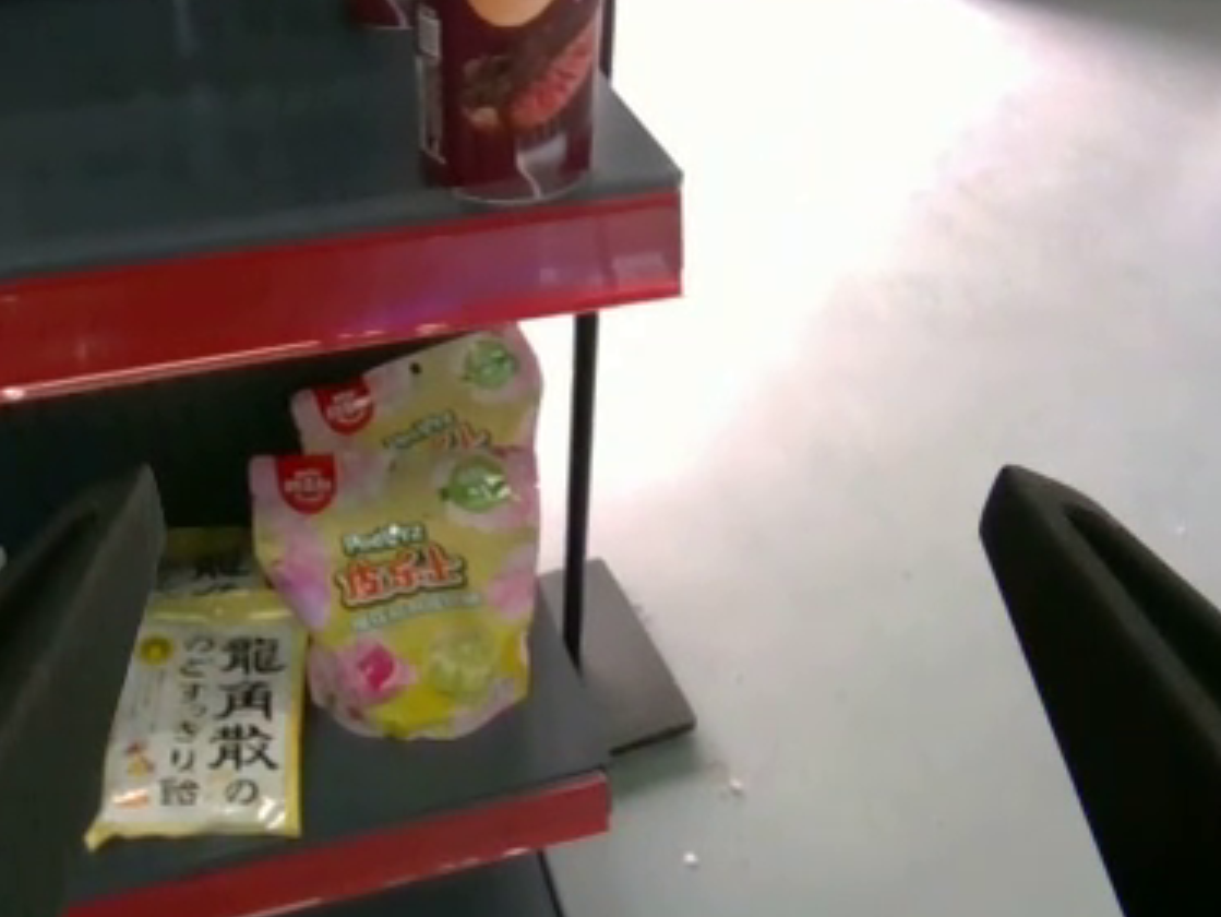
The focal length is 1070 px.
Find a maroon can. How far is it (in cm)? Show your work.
Position in the image: (476, 47)
Opposite edges: (420, 76), (594, 76)
Size in the image = 594 - 420 = 174 px
Real size ≈ 6.0 cm
Depth = focal length * real size / size in the image = 1070 * 6.0 / 174 = 36.9 cm
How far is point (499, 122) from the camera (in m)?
0.369
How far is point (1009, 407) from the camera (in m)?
1.869
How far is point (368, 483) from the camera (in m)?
0.638
